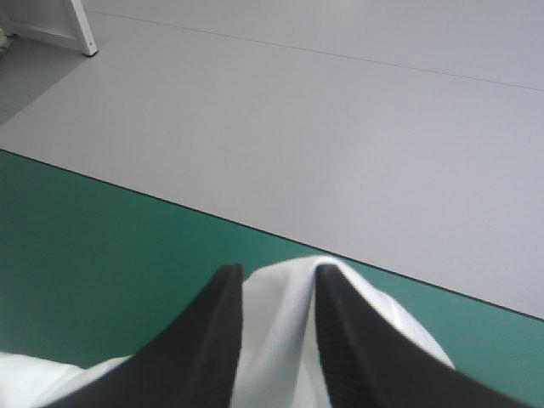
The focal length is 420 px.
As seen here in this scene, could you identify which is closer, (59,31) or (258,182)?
(258,182)

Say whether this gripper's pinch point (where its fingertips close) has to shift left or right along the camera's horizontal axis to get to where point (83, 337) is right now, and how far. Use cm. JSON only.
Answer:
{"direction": "left", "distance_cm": 12.9}

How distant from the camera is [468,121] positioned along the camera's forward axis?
1.426 feet

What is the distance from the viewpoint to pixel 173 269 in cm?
32.5

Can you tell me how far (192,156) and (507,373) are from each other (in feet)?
0.993

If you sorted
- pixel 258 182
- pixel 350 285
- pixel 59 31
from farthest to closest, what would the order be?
pixel 59 31 → pixel 258 182 → pixel 350 285

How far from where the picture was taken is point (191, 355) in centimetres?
7.4

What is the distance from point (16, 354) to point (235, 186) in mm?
201

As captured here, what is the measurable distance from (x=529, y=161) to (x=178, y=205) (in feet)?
1.062

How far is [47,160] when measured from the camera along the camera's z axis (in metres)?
0.406

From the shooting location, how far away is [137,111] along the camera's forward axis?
456 millimetres

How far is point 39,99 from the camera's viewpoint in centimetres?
47.5

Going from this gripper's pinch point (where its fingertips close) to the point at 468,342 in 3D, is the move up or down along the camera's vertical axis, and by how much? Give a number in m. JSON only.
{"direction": "down", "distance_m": 0.075}

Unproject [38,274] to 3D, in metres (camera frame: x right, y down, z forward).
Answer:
(-0.178, 0.069, 0.325)

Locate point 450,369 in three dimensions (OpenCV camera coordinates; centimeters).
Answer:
(3.0, 3.1, 7.1)

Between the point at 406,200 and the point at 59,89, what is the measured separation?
1.308 feet

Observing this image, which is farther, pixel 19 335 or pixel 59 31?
pixel 59 31

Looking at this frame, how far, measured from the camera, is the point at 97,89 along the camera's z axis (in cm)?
48.7

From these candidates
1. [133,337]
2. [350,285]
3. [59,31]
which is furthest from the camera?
[59,31]

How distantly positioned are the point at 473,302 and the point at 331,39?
380 millimetres

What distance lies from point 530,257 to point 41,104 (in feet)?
1.624

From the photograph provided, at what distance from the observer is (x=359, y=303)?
9.4 cm

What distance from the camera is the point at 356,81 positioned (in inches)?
19.26

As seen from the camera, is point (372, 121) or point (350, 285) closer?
point (350, 285)

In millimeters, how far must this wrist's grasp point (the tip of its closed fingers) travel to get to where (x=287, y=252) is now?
213

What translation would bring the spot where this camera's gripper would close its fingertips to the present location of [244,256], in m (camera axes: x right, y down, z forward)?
(-0.023, 0.025, 0.210)

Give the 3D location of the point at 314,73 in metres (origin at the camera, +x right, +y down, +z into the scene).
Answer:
(0.052, -0.132, 0.502)
